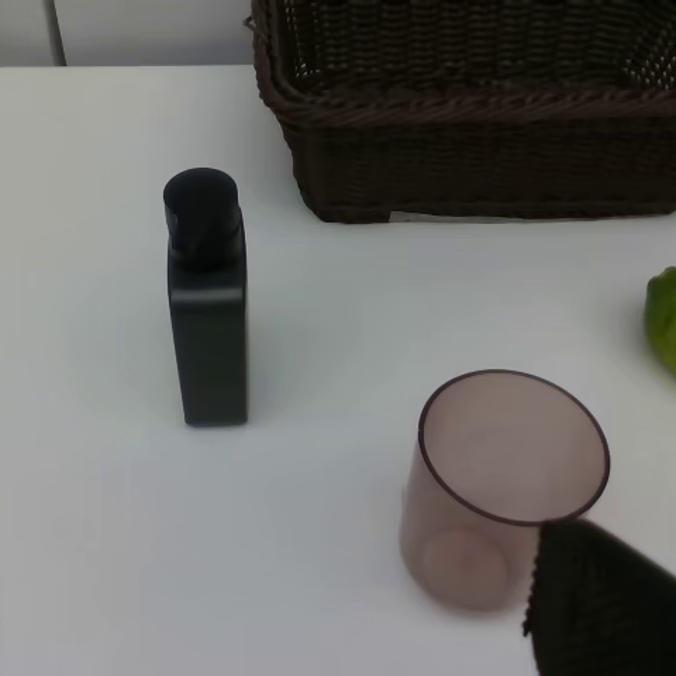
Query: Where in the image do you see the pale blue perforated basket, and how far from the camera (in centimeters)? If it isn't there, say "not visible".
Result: not visible
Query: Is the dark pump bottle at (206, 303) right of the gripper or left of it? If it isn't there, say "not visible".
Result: left
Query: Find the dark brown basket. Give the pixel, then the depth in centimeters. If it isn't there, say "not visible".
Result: (469, 154), 47.5cm
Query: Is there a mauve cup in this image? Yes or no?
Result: yes
